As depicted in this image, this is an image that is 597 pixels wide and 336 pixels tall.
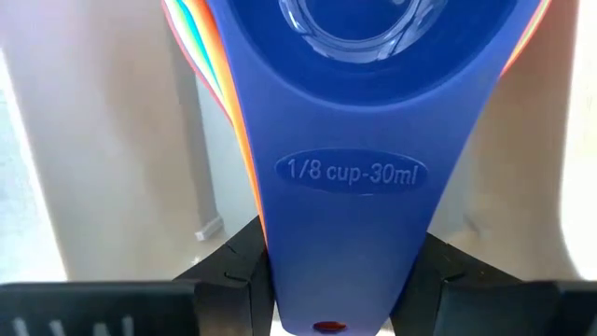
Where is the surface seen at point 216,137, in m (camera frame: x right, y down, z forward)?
(-0.041, -0.016, 0.149)

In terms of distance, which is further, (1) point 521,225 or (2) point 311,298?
(1) point 521,225

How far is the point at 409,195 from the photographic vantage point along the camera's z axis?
2.36 inches

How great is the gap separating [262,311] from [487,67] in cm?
6.5

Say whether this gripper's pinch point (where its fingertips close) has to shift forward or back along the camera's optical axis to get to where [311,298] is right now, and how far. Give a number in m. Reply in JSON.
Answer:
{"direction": "back", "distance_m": 0.027}

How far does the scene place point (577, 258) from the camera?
0.422 feet

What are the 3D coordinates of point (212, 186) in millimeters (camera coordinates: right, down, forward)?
(-45, 8, 154)

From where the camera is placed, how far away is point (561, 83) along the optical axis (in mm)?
116

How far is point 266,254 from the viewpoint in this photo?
7.4 centimetres

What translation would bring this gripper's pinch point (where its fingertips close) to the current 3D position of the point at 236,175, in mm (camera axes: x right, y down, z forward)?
(-42, -17, 42)

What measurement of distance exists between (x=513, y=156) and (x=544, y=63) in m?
0.037

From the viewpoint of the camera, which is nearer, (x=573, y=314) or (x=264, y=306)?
(x=573, y=314)

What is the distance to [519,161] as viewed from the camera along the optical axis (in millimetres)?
126

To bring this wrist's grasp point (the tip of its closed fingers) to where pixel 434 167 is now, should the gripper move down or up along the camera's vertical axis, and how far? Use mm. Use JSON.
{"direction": "up", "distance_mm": 20}

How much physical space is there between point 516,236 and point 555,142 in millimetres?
43

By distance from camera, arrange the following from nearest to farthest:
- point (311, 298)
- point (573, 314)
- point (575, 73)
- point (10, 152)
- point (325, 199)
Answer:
point (573, 314) → point (325, 199) → point (311, 298) → point (575, 73) → point (10, 152)

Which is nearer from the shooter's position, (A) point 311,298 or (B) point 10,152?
(A) point 311,298

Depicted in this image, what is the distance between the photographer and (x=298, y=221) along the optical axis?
66 millimetres

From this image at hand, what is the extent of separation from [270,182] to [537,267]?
0.139 m

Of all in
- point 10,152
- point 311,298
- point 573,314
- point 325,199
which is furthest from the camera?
point 10,152

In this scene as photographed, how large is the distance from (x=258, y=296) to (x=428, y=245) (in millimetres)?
42

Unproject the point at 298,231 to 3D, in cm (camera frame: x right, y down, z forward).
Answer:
(0.0, 1.4, 6.8)

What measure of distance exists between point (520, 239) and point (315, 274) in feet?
0.357

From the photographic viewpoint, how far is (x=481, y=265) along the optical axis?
64mm

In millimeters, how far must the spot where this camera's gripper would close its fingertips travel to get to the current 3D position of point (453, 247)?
46

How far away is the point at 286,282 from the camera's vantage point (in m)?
0.079

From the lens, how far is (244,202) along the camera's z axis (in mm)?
153
